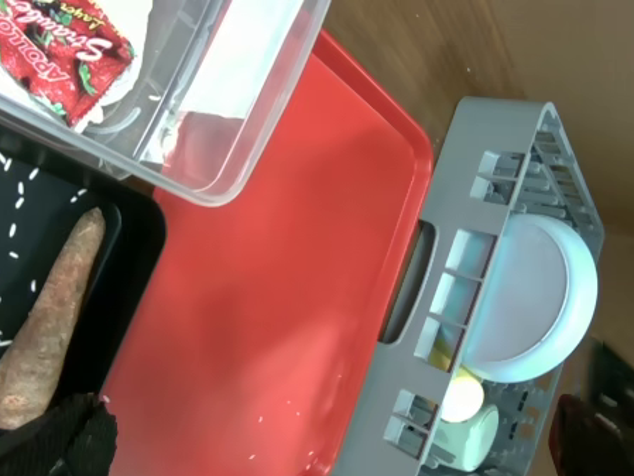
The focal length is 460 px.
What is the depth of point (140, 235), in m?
0.27
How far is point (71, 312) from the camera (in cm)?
25.4
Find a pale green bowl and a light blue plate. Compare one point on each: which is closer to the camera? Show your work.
Pale green bowl: pixel (473, 434), depth ≈ 57.1 cm
Light blue plate: pixel (537, 295), depth ≈ 43.0 cm
Depths: 43.0 < 57.1
Closer to the camera: light blue plate
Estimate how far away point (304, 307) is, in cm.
42.5
